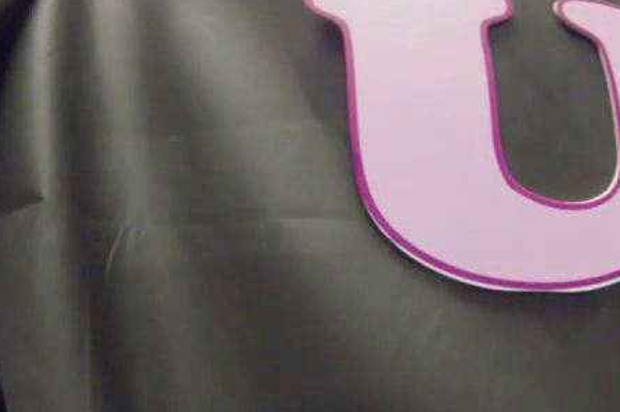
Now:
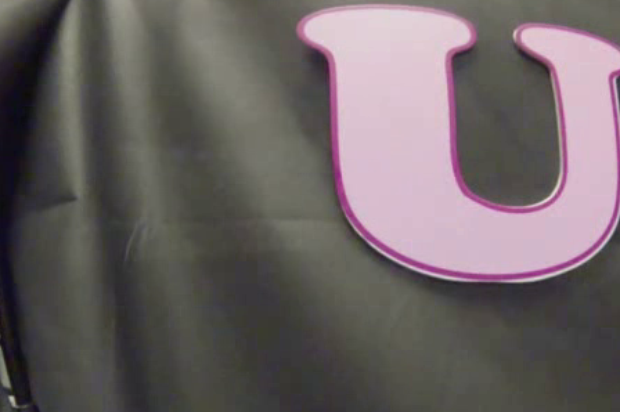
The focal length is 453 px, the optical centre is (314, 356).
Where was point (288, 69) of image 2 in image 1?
[295, 45]
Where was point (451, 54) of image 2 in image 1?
[487, 25]
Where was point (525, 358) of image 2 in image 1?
[573, 380]
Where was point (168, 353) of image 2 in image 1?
[159, 376]
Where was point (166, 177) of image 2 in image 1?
[153, 169]
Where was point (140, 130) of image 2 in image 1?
[122, 115]
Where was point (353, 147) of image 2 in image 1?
[375, 129]
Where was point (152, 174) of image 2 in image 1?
[137, 166]
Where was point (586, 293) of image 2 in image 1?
out of view
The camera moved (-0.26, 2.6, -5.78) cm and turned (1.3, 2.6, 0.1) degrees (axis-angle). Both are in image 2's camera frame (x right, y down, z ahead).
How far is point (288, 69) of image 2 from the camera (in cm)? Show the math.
Match in image 1: (295, 45)
Lens distortion: too large to triangulate
Depth by eye ≈ 30.8 cm
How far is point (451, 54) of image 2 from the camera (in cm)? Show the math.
Match in image 1: (487, 25)
Lens distortion: too large to triangulate
Depth by eye ≈ 29.6 cm
